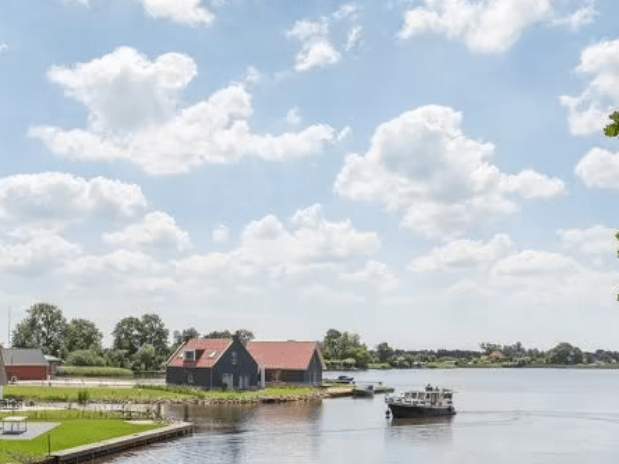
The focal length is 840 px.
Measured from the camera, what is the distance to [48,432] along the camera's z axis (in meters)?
44.0

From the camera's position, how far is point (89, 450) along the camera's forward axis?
40.4 m

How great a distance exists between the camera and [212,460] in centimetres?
4253

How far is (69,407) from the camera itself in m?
63.4

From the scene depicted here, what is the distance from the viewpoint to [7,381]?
156 ft

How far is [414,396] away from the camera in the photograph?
78534mm

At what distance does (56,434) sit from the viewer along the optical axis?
44.2m

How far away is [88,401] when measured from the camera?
69.2 meters

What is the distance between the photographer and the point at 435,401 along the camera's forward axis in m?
79.2
